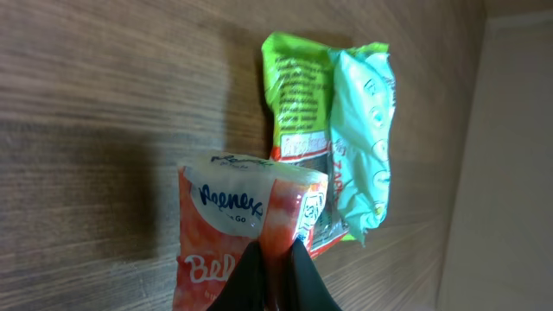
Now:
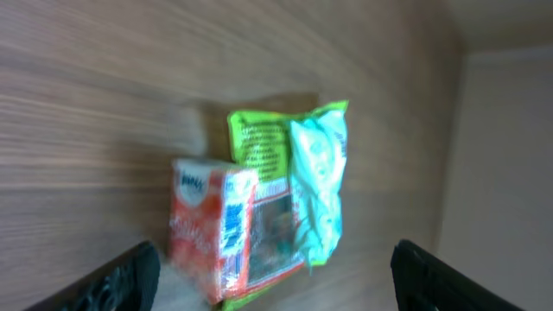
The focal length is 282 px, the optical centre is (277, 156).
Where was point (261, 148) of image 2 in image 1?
[300, 87]
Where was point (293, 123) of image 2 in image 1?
[343, 54]
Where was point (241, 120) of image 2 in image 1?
[277, 49]
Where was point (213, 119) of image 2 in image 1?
[239, 50]
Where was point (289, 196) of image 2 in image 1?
[329, 154]
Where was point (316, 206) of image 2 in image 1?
[369, 163]
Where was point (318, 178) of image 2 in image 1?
[373, 125]
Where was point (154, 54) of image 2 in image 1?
out of view
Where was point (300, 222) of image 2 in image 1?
[343, 185]
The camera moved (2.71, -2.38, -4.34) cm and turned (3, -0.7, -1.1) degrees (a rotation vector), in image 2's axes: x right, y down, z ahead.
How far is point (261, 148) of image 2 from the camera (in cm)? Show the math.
In image 1: (300, 87)
Lens distortion: small
With the camera's turn undone = (300, 87) rotated by (-3, 0.7, 1.1) degrees = (304, 103)
Shift in y = 103 - 148 = -45 px
Pixels from centre = 103 - 156 = -53 px
Depth = (focal length * move down - pixels from centre * move ahead) / shift = (282 * (-2.38) - (-53) * (-4.34)) / (-45) = (-671.16 - 230.02) / (-45) = -901.18 / (-45) = 20.0 cm
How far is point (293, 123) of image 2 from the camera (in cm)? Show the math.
In image 1: (343, 54)
Lens distortion: small
With the camera's turn undone = (343, 54) rotated by (-3, 0.7, 1.1) degrees = (347, 71)
Shift in x = 347 - 293 = 54 px
Pixels from centre = 347 - 277 = 70 px
Depth = (focal length * move right - pixels from centre * move ahead) / shift = (282 * 2.71 - 70 * (-4.34)) / 54 = (764.22 - (-303.8)) / 54 = 1068.02 / 54 = 19.8 cm
